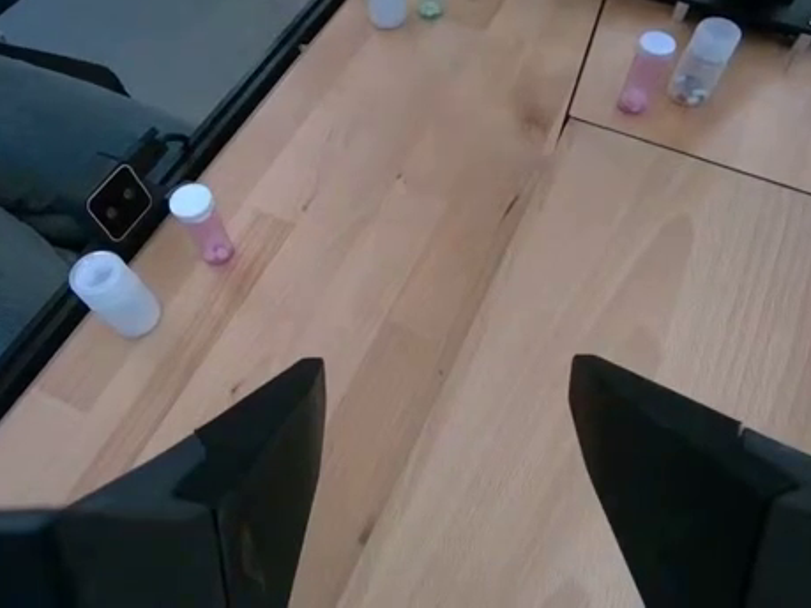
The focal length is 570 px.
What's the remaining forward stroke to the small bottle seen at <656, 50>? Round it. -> 36 cm
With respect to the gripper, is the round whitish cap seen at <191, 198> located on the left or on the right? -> left
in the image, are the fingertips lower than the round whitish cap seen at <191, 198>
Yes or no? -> yes
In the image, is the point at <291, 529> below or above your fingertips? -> below
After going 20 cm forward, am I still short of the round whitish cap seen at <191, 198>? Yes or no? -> yes
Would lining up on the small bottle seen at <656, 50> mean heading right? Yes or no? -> yes
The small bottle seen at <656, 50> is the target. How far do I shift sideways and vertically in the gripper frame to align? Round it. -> right: 17 cm; up: 7 cm
